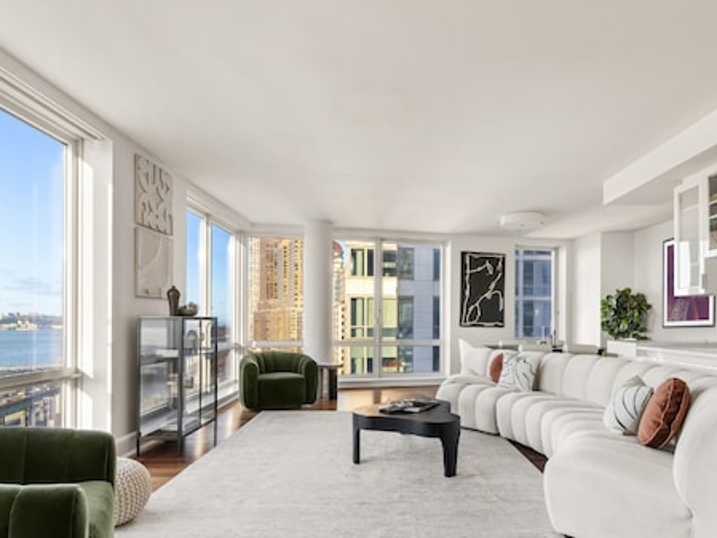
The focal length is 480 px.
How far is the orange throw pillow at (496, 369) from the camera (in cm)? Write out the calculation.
Endpoints: (500, 351), (491, 381)
True size ≈ 35.5 cm
Size in pixels = sqrt((500 - 491)^2 + (381 - 351)^2) = 31 px
Depth = focal length * true size / size in pixels = 480 * 35.5 / 31 = 549.7 cm
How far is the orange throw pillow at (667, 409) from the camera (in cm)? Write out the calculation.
Endpoints: (678, 378), (650, 448)
True size ≈ 40.7 cm
Size in pixels = sqrt((678 - 650)^2 + (448 - 378)^2) = 75 px
Depth = focal length * true size / size in pixels = 480 * 40.7 / 75 = 260.5 cm
